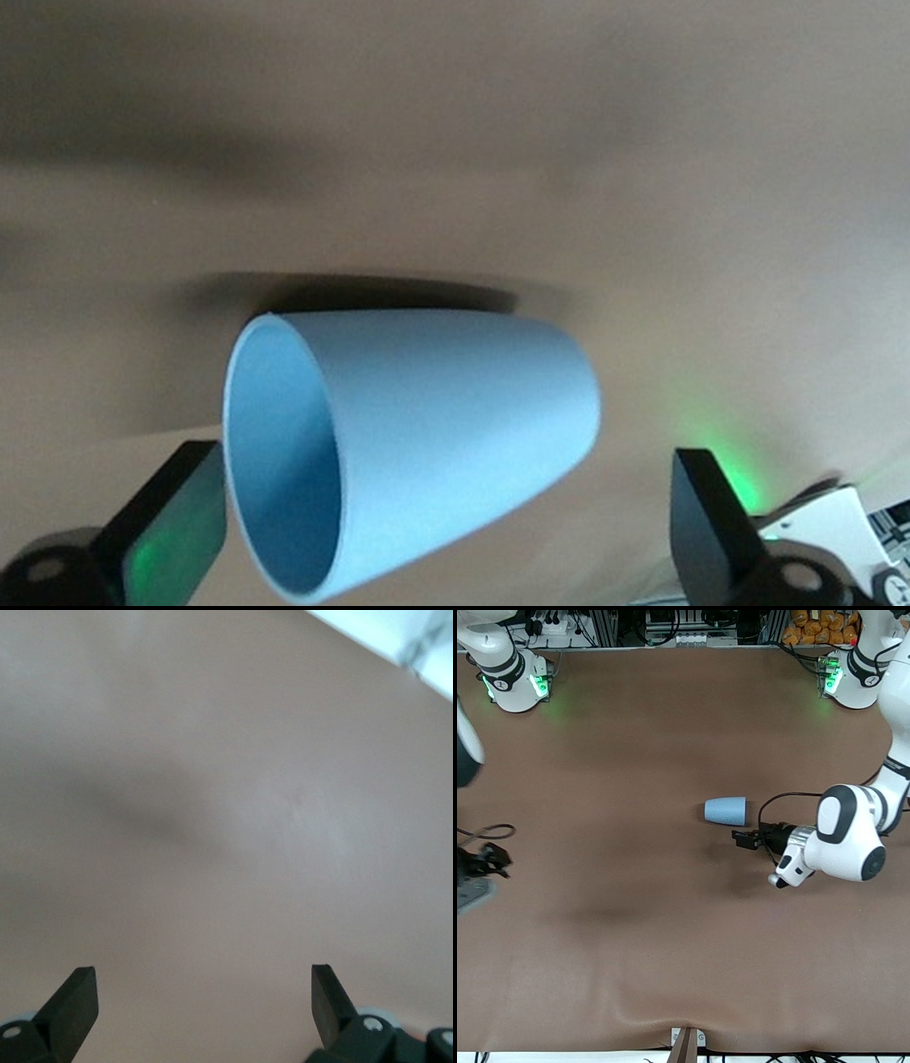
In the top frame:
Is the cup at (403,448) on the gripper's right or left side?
left
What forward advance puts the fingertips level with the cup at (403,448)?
roughly 0.020 metres
